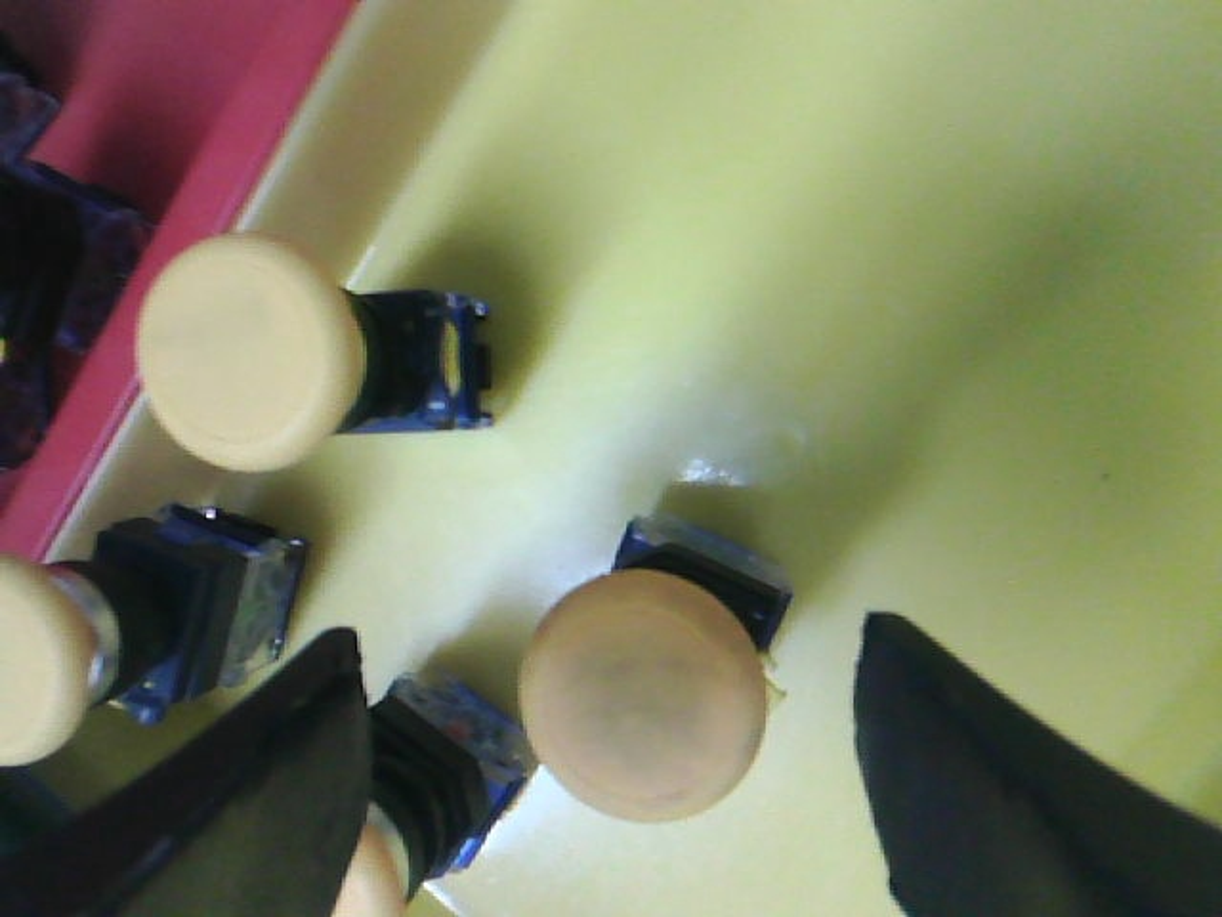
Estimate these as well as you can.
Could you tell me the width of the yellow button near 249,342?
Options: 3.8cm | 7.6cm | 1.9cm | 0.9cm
3.8cm
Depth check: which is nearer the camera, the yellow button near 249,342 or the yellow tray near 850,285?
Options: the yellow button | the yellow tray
the yellow button
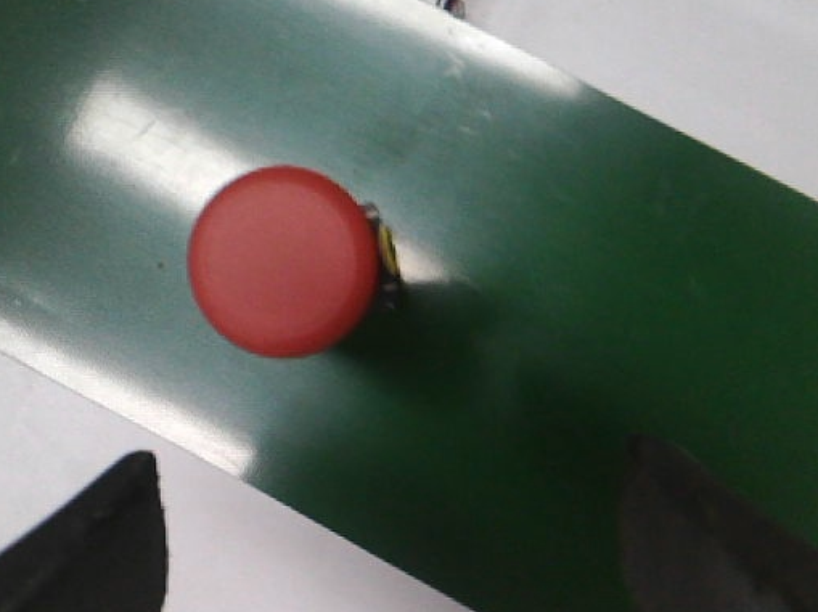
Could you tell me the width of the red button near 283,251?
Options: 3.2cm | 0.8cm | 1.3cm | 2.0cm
3.2cm
